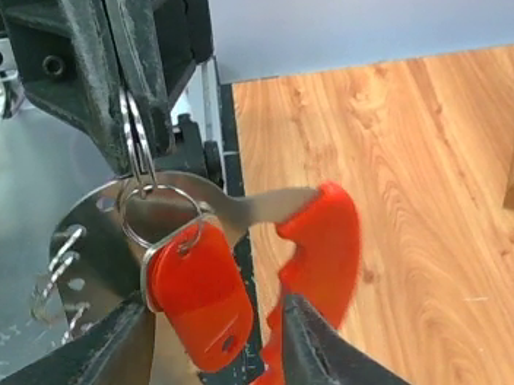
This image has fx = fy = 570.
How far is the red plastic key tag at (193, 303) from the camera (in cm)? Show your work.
Actual span: about 1.8 cm
Opposite edges: (169, 321), (239, 273)
Span in pixels = sqrt((239 - 169)^2 + (321 - 273)^2) = 85 px
Distance from the camera = focal length * actual span / span in pixels = 570 * 1.8 / 85 = 12.1 cm
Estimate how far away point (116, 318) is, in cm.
12.1
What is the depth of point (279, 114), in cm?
75.2
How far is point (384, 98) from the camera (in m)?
0.75
